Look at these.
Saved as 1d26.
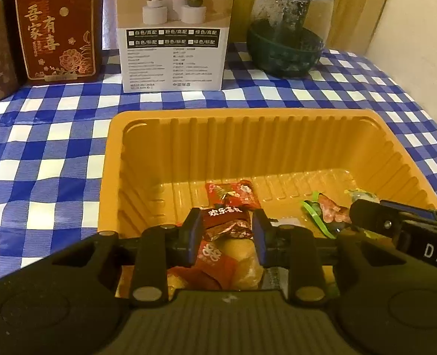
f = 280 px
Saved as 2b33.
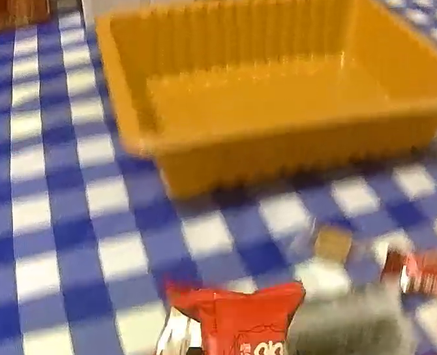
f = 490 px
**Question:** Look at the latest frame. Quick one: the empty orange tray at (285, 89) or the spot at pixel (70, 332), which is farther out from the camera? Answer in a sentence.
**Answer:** Comparing the spot at pixel (70, 332) with the empty orange tray at (285, 89), the object at greater depth is the empty orange tray at (285, 89).

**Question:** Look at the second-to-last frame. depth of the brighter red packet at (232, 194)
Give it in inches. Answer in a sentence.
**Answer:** The image puts the brighter red packet at (232, 194) at a depth of 9.5 inches.

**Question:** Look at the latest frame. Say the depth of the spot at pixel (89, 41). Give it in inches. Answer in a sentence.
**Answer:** Judging by eye, the spot at pixel (89, 41) is 20.6 inches from the camera.

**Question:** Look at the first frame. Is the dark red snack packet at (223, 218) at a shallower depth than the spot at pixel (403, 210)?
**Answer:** No.

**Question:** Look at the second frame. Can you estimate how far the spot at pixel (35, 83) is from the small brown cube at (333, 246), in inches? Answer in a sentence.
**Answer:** From the small brown cube at (333, 246) to the spot at pixel (35, 83) it is 12.9 inches.

